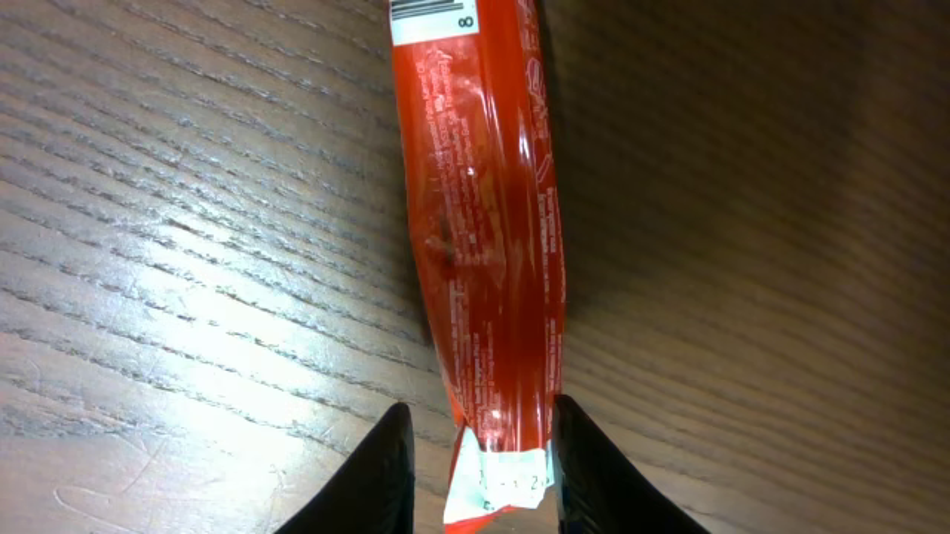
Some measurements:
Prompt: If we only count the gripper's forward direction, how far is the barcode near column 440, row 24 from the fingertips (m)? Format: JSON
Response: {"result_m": 0.017}

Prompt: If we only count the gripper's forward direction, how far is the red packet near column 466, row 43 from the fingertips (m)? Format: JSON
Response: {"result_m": 0.016}

